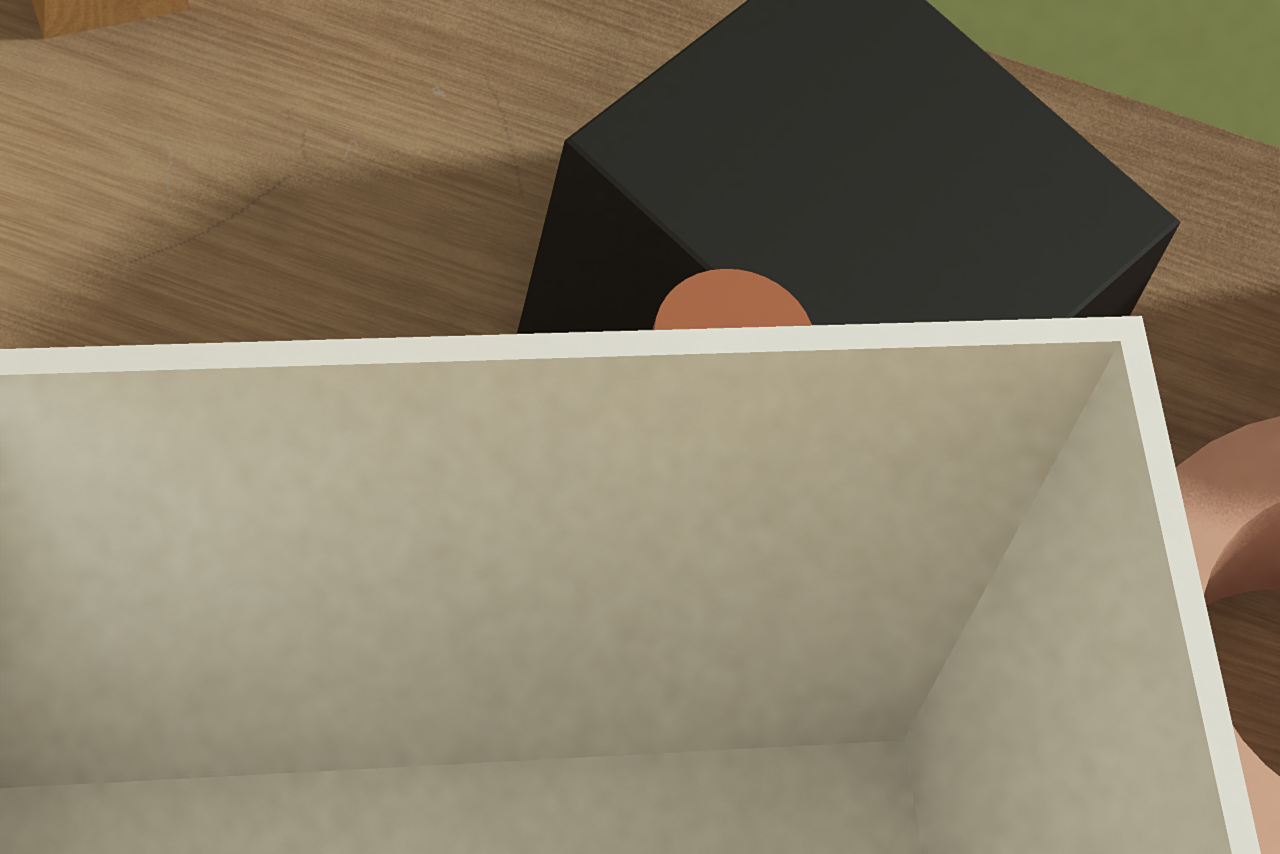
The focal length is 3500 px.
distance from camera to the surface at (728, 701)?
70.7 cm
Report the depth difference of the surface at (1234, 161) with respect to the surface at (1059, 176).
11.3 cm
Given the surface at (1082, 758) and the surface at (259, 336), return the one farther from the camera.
the surface at (259, 336)
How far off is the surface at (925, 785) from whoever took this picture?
72.1 cm
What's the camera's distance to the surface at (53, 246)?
76.6 cm
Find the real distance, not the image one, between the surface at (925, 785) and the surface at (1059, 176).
12.8 cm
